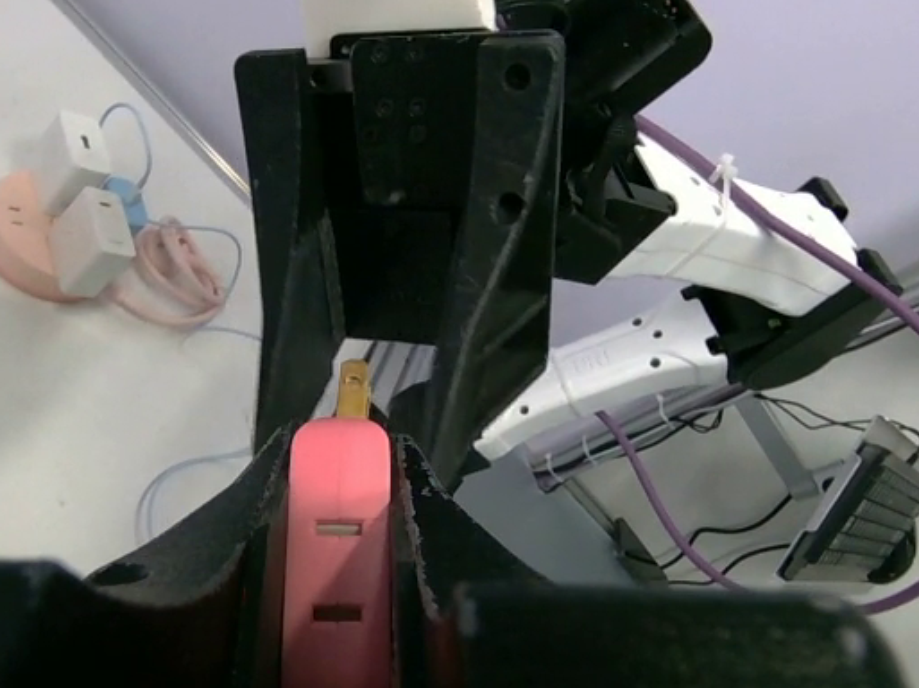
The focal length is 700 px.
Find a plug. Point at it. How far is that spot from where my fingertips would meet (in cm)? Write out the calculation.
Where the fingertips would meet: pixel (351, 446), depth ≈ 14.9 cm
Plug: pixel (72, 156), depth ≈ 48.5 cm
Ahead = object depth - fingertip depth = 48.5 - 14.9 = 33.6 cm
Right of the fingertips ≈ -20.7 cm
Down from the fingertips ≈ -16.1 cm
Straight-line distance = √(ahead² + right² + down²) = √(33.6² + (-20.7)² + (-16.1)²) = 42.6 cm
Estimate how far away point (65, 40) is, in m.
0.675
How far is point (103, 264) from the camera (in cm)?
48.1
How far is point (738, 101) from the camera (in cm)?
66.7
